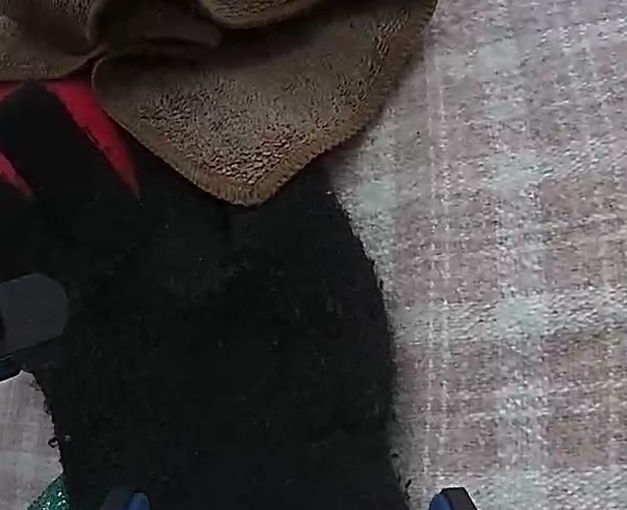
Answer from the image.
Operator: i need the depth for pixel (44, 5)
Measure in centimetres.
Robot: approx. 18.5 cm
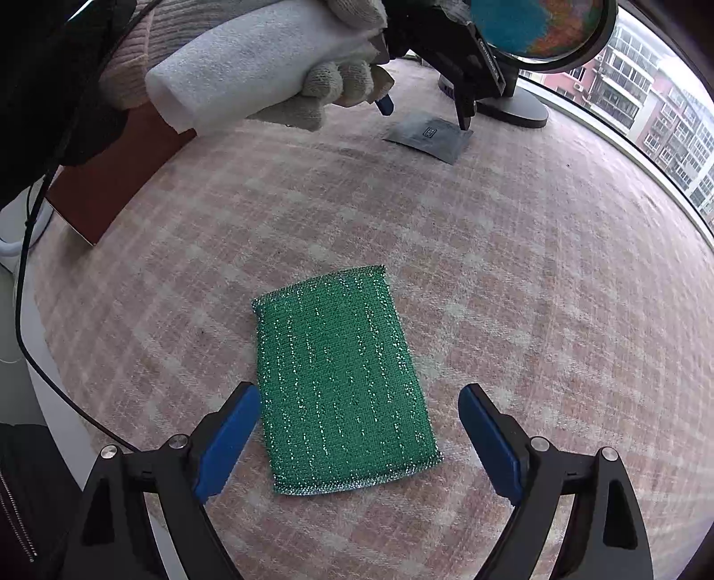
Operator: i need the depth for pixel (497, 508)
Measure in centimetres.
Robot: approx. 10.7 cm
